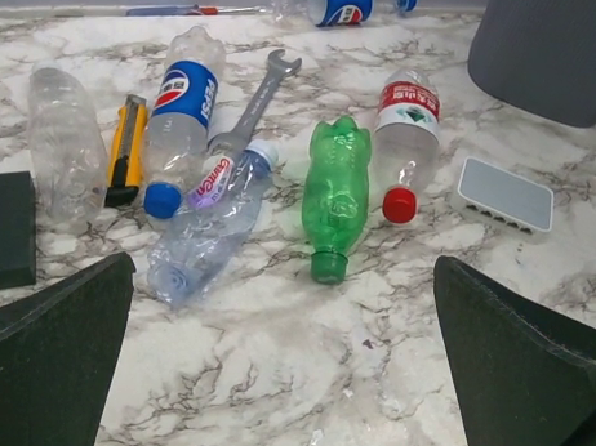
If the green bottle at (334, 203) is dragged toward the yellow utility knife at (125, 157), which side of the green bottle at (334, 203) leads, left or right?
Left.

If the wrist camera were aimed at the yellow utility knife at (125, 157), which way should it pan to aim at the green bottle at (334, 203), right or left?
Right.

